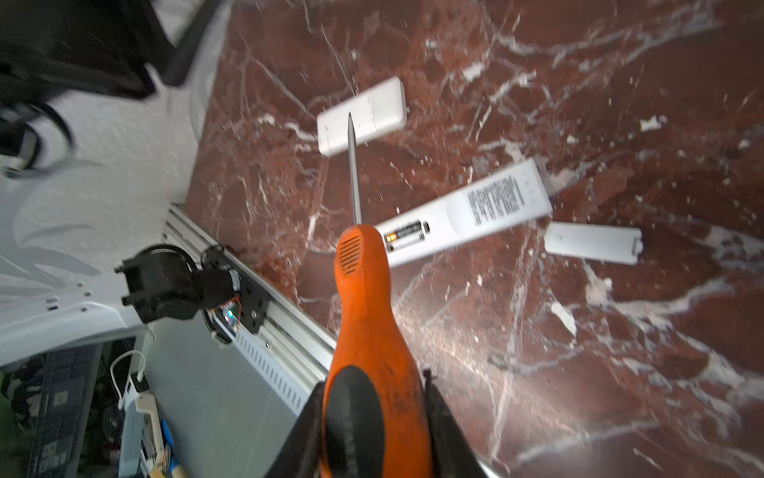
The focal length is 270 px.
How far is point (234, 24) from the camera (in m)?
0.538
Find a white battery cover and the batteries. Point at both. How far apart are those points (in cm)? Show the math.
White battery cover: pixel (591, 243), depth ≈ 22.1 cm
Batteries: pixel (406, 236), depth ≈ 29.8 cm
Gap in the image plane ≈ 14.3 cm
Depth gap = 29.8 − 22.1 = 7.7 cm
Total distance = √(gap in the image plane² + depth gap²) = √(14.3² + 7.7²) = 16.2 cm
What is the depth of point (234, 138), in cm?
51.9
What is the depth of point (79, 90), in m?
0.155
